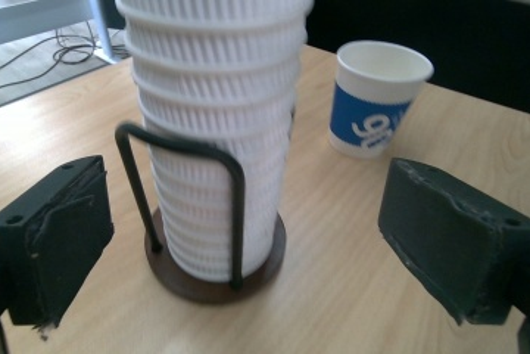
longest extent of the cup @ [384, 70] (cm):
10.9
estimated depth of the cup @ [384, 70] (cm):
30.5
